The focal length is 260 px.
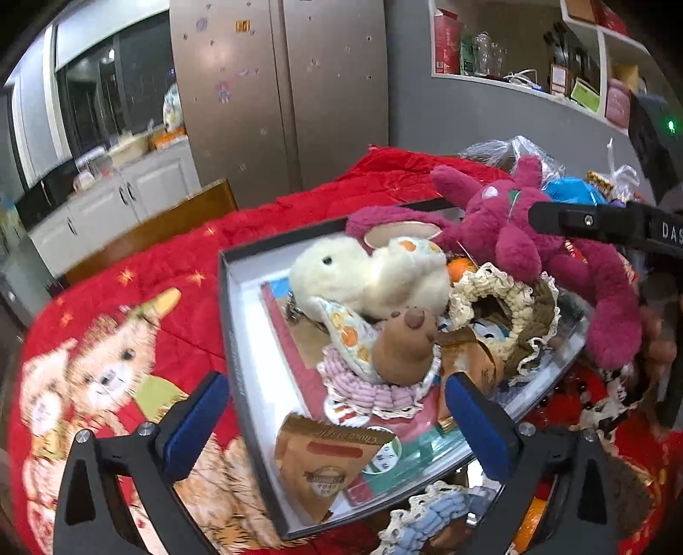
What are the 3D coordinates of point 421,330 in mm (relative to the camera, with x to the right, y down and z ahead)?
(40, 17, 118)

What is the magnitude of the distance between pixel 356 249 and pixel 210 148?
1012mm

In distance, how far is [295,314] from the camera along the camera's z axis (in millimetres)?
199

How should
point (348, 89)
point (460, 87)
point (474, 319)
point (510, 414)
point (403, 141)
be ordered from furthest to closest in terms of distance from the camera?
point (403, 141), point (348, 89), point (460, 87), point (474, 319), point (510, 414)

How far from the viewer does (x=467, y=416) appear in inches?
3.27

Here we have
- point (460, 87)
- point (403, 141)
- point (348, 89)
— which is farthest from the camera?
point (403, 141)

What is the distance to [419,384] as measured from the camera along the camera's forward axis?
13.6 cm

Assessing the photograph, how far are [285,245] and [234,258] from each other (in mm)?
47

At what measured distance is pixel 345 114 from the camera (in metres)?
0.952

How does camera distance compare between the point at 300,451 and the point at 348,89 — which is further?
the point at 348,89

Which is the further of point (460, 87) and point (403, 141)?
point (403, 141)

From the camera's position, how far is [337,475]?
0.322 feet

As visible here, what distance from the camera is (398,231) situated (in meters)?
0.215

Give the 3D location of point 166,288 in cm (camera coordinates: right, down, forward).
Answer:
(-18.4, -0.6, 24.2)

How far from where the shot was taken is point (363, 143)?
107.6 cm

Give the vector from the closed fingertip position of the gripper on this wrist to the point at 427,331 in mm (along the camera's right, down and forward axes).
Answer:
(43, -17, -12)

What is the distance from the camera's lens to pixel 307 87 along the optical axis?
2.670ft

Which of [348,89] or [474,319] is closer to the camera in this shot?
[474,319]

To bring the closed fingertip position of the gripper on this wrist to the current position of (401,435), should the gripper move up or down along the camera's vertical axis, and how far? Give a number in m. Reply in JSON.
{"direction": "down", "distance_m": 0.045}

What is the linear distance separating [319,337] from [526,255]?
14.8 centimetres

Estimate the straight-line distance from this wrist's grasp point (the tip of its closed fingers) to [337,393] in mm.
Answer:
25

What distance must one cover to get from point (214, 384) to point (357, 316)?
0.089 m

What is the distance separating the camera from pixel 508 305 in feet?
0.448

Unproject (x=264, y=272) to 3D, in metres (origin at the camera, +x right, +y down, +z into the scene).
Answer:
(-0.065, -0.020, 0.229)

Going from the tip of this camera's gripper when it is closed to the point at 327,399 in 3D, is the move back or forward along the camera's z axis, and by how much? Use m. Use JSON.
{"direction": "forward", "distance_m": 0.019}

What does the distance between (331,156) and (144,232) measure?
36.02 inches

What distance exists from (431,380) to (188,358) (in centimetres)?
17.7
